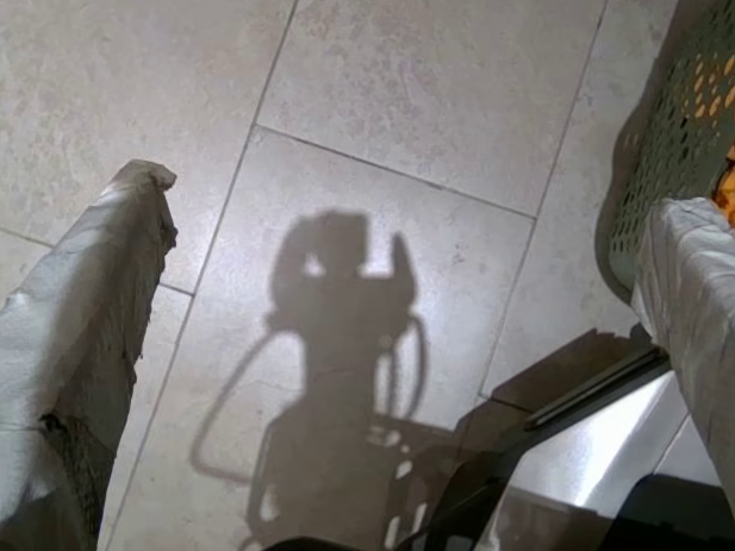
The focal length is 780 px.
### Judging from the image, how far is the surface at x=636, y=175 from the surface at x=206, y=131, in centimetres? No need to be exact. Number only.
47

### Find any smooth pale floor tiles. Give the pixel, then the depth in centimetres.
x=50, y=48, 86cm

